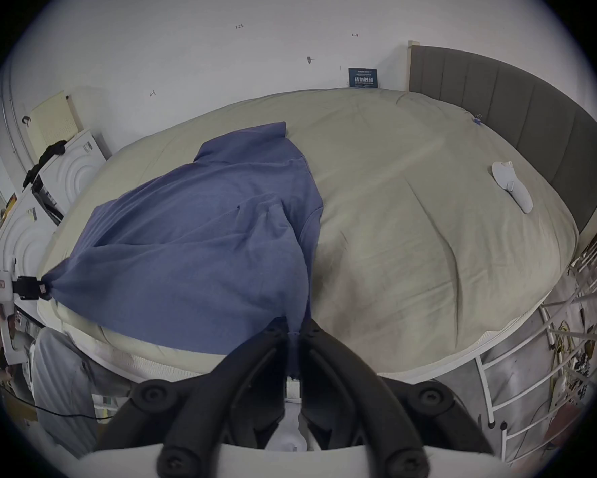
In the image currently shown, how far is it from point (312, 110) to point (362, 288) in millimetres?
543

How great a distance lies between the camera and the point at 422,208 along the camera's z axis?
0.720 feet

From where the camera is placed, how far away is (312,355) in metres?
0.073

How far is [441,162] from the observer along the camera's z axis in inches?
10.94

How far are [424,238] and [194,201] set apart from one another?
32.5 centimetres

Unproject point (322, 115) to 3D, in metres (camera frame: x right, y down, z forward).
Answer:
(0.068, -0.338, 0.454)

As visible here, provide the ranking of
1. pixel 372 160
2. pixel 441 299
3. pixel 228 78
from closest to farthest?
1. pixel 441 299
2. pixel 372 160
3. pixel 228 78

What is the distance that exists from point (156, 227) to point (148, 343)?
0.577 feet

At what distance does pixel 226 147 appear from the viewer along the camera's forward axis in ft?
1.082

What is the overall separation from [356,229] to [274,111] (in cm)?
55.0

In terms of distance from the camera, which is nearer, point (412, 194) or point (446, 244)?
point (446, 244)

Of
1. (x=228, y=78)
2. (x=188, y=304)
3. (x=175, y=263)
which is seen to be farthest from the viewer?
(x=228, y=78)

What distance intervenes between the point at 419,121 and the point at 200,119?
919 mm

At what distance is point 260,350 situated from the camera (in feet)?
0.239

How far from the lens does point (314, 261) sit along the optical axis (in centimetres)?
19.4

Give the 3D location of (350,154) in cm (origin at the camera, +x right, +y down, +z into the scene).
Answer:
(9.3, -15.0, 31.1)

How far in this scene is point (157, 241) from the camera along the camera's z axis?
233 mm

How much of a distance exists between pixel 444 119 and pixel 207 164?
674mm

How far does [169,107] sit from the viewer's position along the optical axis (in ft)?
2.718

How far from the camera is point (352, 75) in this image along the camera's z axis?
0.805 m

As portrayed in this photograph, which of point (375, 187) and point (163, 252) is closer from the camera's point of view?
point (163, 252)

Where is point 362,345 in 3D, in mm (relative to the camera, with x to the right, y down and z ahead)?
(55, 91, 141)
